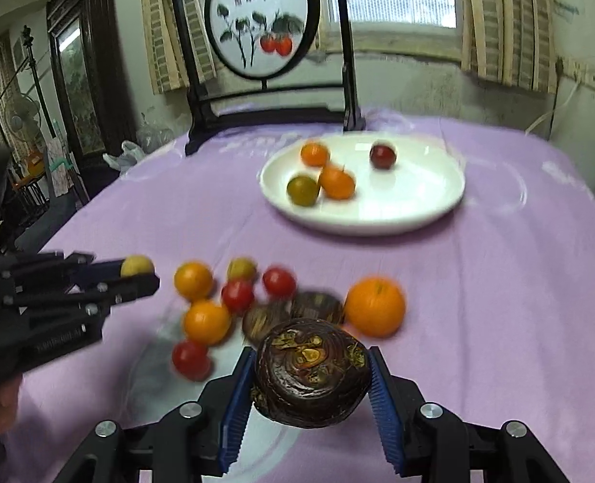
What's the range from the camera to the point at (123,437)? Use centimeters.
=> 5.8 centimeters
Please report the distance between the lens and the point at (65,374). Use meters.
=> 0.209 meters
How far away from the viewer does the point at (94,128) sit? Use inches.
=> 52.5 inches
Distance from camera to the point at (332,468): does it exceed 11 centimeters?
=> Yep
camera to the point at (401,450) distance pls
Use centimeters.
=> 5.8 centimeters
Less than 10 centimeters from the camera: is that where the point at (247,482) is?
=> Nope
